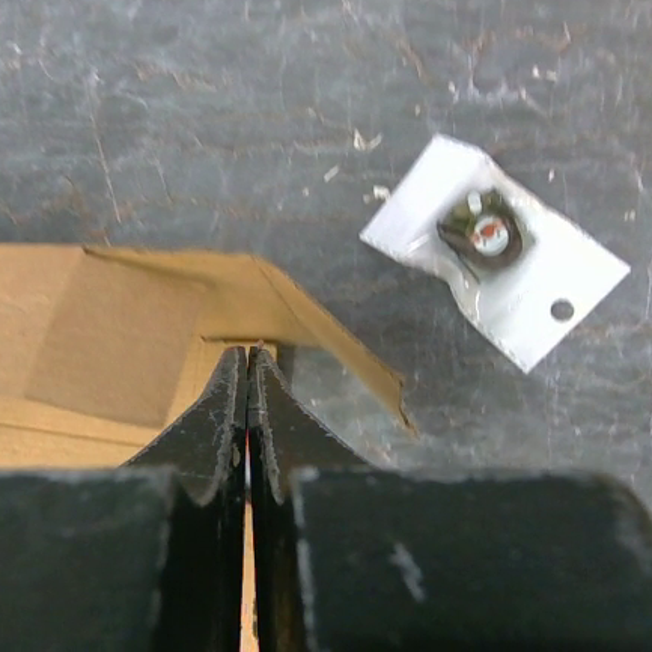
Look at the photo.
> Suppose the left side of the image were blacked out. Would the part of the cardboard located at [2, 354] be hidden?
Yes
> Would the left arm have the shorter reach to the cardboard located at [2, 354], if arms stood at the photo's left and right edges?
Yes
